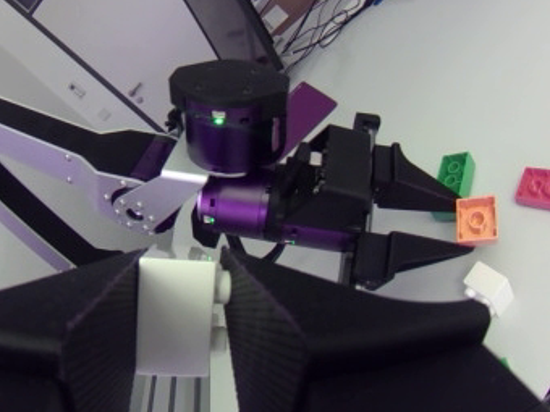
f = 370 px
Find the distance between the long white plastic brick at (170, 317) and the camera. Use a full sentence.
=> Relative to the camera, the long white plastic brick at (170, 317) sits at a depth of 0.104 meters.
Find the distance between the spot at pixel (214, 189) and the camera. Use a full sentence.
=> Relative to the camera, the spot at pixel (214, 189) sits at a depth of 0.236 meters.
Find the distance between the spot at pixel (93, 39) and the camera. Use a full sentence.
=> Relative to the camera, the spot at pixel (93, 39) sits at a depth of 2.236 meters.
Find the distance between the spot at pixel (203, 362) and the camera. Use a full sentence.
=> Relative to the camera, the spot at pixel (203, 362) sits at a depth of 0.109 meters.
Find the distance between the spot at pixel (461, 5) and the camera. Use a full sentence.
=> Relative to the camera, the spot at pixel (461, 5) sits at a depth of 0.504 meters.
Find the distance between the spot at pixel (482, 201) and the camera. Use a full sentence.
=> Relative to the camera, the spot at pixel (482, 201) sits at a depth of 0.261 meters.
